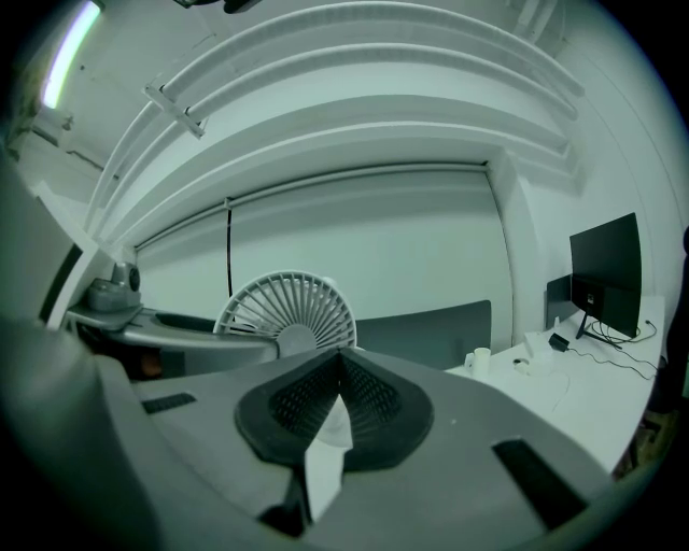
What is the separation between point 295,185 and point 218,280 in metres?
0.794

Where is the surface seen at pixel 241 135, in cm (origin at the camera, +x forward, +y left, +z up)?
(65.7, 57.3, 76.6)

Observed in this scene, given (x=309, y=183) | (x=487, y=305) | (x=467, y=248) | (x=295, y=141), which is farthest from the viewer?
(x=309, y=183)

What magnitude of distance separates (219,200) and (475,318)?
157.4 centimetres

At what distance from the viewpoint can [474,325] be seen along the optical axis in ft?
1.625

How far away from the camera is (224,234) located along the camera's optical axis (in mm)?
941

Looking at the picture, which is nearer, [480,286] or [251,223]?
[480,286]

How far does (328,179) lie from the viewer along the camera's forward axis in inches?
33.63

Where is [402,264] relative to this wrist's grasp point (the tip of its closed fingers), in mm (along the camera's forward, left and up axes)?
(689, -301, 90)

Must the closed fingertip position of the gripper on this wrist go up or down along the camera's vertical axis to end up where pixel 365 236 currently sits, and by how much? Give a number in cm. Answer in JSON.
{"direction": "up", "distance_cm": 23.7}

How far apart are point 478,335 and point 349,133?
41.65 inches

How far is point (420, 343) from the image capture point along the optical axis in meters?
0.515

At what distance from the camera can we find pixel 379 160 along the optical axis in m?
0.809

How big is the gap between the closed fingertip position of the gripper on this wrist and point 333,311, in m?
0.045

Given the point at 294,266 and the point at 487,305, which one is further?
the point at 294,266

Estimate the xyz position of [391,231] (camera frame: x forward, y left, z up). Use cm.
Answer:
(81.3, -24.6, 20.6)

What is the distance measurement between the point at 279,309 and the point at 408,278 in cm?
75.4

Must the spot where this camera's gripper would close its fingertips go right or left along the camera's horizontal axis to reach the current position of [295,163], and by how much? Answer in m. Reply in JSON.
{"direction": "left", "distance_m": 0.252}

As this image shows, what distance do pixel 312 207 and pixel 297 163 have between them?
10.06 inches

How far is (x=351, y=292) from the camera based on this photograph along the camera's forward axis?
815 mm

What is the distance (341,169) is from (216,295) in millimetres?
1130

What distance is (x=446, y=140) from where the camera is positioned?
0.623m

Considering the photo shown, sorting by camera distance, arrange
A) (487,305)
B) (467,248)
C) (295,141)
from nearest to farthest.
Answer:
(487,305)
(295,141)
(467,248)

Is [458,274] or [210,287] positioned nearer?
[458,274]

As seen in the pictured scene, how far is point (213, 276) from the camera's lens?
93.1 cm

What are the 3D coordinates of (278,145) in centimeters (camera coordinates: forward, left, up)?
(70.7, 35.2, 67.4)

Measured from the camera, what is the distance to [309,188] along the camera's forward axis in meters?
0.886
